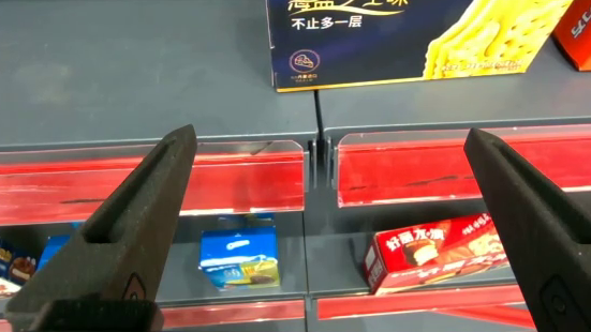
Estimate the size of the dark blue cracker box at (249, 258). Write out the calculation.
Actual size ≈ 9.5 cm
Endpoints: (200, 262), (277, 256)
Size in pixels = sqrt((277 - 200)^2 + (262 - 256)^2) = 77 px
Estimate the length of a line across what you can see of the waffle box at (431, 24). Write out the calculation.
Actual size ≈ 15.5 cm
Endpoints: (268, 24), (556, 24)
Size in pixels = 556 - 268 = 288 px
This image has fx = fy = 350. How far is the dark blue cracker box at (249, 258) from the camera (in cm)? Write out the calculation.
Distance = focal length * actual size / size in pixels = 350 * 9.5 / 77 = 43.2 cm
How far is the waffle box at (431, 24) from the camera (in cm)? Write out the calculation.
Distance = focal length * actual size / size in pixels = 350 * 15.5 / 288 = 18.8 cm
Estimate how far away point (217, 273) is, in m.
0.449
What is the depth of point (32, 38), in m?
0.243
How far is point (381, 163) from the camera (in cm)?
19.3
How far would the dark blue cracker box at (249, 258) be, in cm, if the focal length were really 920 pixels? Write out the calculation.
Distance = focal length * actual size / size in pixels = 920 * 9.5 / 77 = 113.5 cm
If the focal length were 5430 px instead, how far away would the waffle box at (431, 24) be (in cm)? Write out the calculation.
Distance = focal length * actual size / size in pixels = 5430 * 15.5 / 288 = 292.2 cm
